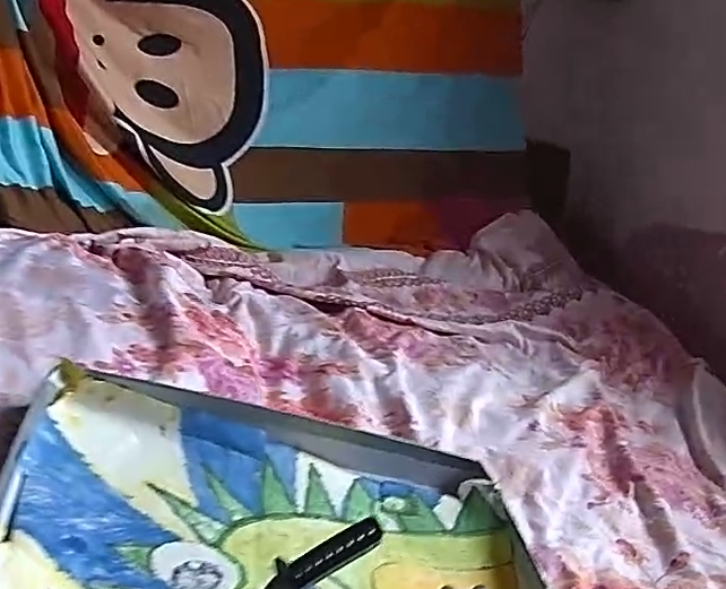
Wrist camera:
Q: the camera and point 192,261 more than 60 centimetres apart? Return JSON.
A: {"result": true}
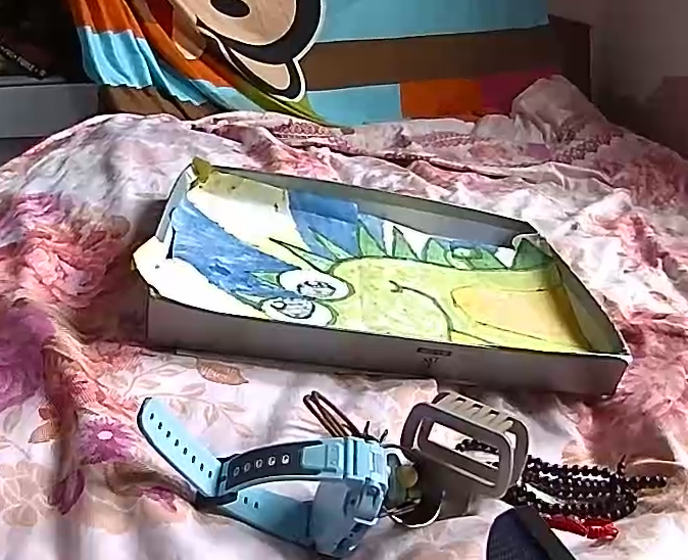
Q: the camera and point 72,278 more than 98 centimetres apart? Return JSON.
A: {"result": false}
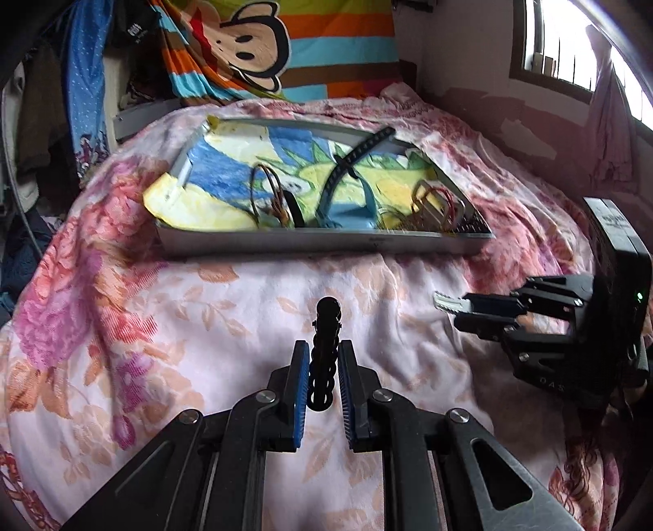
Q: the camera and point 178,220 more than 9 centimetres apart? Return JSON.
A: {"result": true}
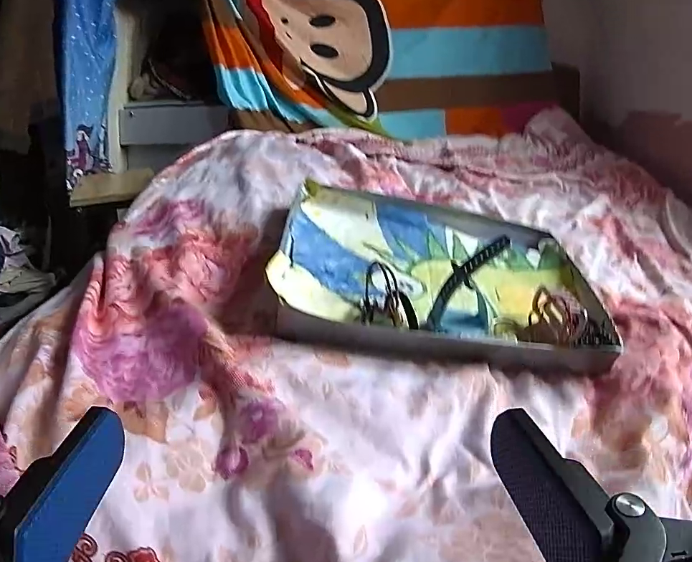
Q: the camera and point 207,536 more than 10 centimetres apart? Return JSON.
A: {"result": true}
